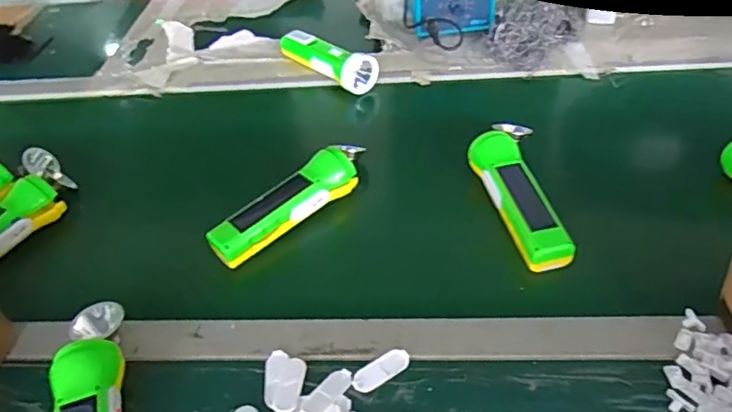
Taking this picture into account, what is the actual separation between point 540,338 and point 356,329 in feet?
0.52

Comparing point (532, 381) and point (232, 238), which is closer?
point (532, 381)

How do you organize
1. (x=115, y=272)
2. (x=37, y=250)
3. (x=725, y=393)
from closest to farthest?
(x=725, y=393) → (x=37, y=250) → (x=115, y=272)

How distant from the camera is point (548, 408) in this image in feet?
1.41

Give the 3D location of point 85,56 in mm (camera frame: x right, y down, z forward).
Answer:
(-550, -292, 1093)

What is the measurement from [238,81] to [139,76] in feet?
0.48

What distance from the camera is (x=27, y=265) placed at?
24.03 inches

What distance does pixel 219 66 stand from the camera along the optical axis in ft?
2.84

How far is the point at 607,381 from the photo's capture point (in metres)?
0.44

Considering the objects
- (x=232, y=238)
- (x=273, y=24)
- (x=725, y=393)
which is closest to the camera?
(x=725, y=393)

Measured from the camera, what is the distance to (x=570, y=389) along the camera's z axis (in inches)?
17.25

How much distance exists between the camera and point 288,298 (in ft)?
2.04

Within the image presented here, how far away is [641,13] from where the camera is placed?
843mm

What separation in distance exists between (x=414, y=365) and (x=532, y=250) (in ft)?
0.51

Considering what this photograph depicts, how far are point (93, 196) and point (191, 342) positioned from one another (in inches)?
11.80

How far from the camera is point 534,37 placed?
2.611 ft

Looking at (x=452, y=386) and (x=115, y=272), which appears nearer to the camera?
(x=452, y=386)

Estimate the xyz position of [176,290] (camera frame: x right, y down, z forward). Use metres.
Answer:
(-0.248, 0.111, 0.730)

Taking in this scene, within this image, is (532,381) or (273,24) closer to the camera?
(532,381)

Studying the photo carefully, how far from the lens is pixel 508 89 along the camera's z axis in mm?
1025

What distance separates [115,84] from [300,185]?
452 mm

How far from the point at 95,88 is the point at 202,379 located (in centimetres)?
59.0

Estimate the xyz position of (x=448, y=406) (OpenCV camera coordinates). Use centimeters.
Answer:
(6.4, 15.7, 43.6)
